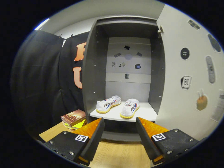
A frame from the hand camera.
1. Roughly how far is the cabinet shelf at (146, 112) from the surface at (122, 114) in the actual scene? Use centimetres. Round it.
~14 cm
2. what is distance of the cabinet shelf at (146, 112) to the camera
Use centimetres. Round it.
35 cm.
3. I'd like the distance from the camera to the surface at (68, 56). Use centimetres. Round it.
86 cm.
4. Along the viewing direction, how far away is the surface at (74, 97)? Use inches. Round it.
Around 35 in.
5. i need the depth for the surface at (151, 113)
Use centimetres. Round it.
Somewhere near 32 cm.
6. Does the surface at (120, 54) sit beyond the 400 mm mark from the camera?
Yes
